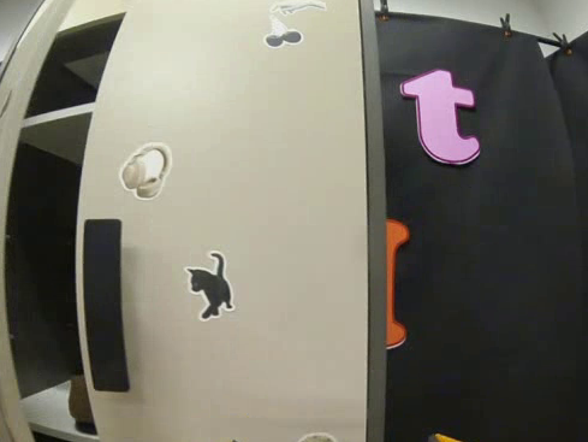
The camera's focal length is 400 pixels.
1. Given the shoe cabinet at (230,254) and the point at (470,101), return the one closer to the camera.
The shoe cabinet at (230,254).
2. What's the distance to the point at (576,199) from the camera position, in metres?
0.799 metres.
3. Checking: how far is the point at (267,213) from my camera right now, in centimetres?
32.6 centimetres.
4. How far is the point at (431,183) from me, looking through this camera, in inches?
33.1 inches.
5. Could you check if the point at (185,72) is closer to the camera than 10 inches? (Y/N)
N.
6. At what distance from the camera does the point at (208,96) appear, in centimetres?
34.0 centimetres.
